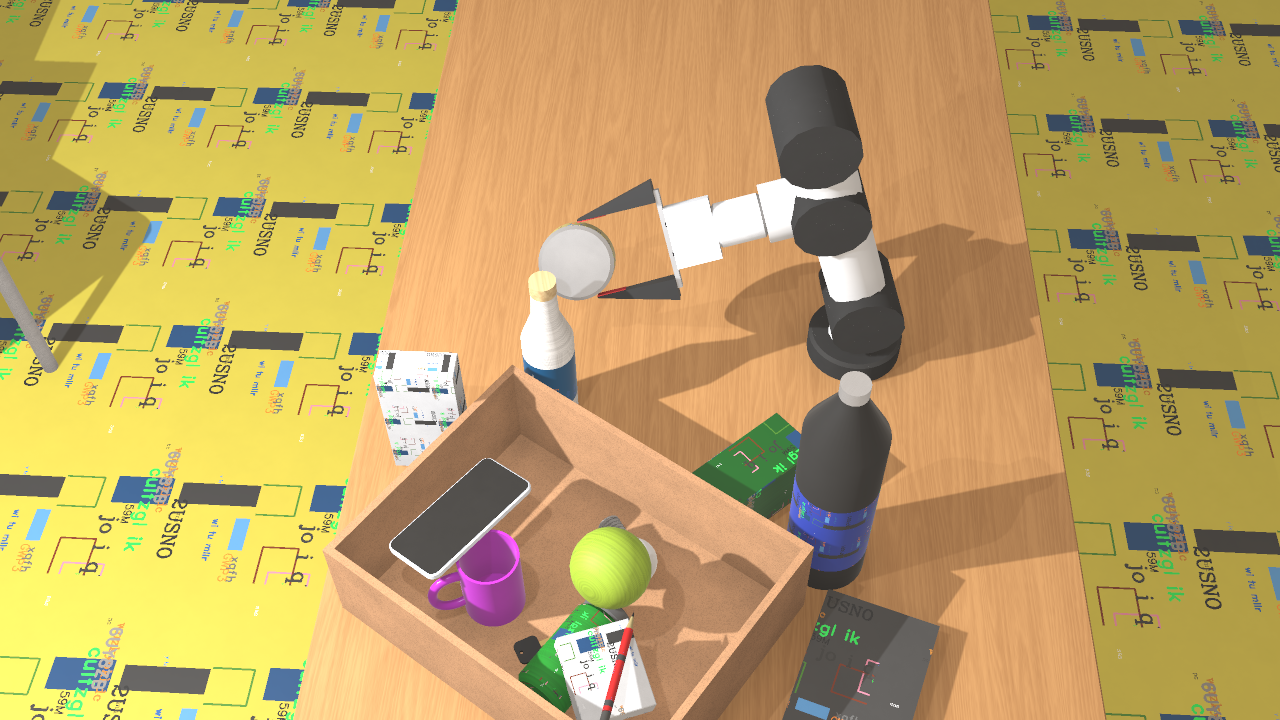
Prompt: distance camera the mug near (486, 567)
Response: About 1.49 meters.

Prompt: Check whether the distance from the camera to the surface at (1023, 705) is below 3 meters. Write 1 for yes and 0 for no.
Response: 1

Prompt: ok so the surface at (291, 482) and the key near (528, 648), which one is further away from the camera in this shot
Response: Probably the surface at (291, 482).

